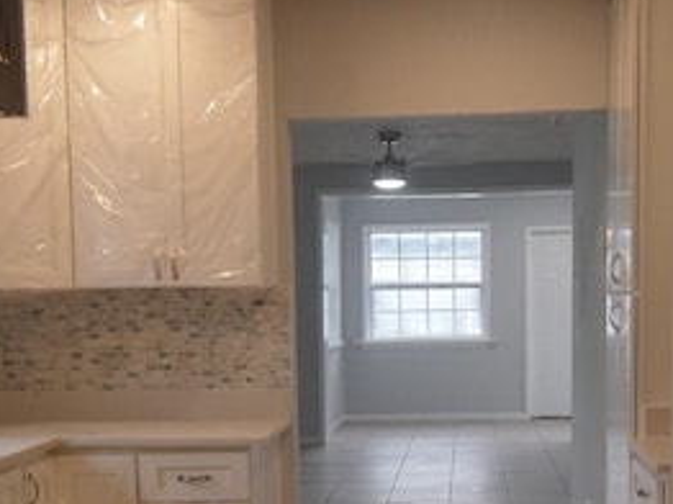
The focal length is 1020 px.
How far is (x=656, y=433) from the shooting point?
119 inches

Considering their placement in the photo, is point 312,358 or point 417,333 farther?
point 417,333

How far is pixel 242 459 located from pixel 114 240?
89cm

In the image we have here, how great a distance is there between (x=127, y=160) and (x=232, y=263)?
50 centimetres

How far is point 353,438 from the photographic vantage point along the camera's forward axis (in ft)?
30.8

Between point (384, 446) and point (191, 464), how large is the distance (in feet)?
18.8

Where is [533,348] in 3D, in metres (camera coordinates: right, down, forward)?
(1.98, 0.97, 10.19)

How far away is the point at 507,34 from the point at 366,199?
263 inches

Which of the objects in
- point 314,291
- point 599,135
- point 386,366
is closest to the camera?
point 599,135

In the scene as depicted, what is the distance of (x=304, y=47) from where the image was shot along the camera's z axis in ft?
12.8

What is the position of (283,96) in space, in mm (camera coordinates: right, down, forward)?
(-190, -563, 3915)

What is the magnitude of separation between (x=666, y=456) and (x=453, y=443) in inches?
247

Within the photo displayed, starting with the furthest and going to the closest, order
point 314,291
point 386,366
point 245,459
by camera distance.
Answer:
point 386,366
point 314,291
point 245,459

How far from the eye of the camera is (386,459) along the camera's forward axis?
820cm

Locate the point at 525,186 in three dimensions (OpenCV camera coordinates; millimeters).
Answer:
(1609, -542, 8762)

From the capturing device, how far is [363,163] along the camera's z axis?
8.63 meters

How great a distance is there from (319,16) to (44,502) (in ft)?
6.51

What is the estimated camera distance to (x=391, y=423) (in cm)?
1027

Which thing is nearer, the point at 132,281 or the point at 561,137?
the point at 132,281

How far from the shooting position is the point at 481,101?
384 centimetres

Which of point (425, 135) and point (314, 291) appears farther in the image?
point (314, 291)

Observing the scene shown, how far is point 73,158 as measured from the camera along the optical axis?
3.64 m

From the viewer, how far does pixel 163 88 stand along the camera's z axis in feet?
11.9
